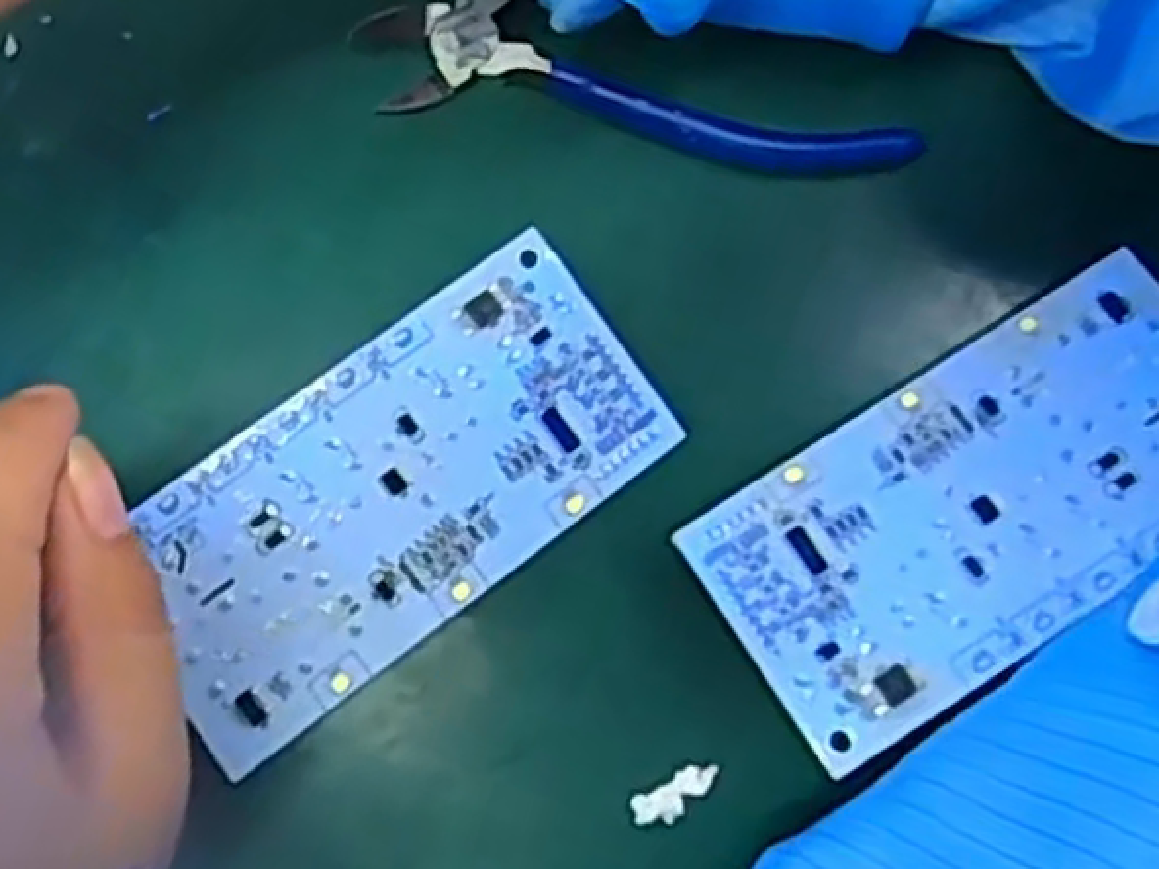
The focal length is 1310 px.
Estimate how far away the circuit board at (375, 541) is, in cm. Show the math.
Endpoints: (185, 709), (644, 373)
Physical size ≈ 11.7 cm
Size in the image = sqrt((644 - 185)^2 + (709 - 373)^2) = 569 px
Distance from the camera = focal length * physical size / size in the image = 1310 * 11.7 / 569 = 26.9 cm
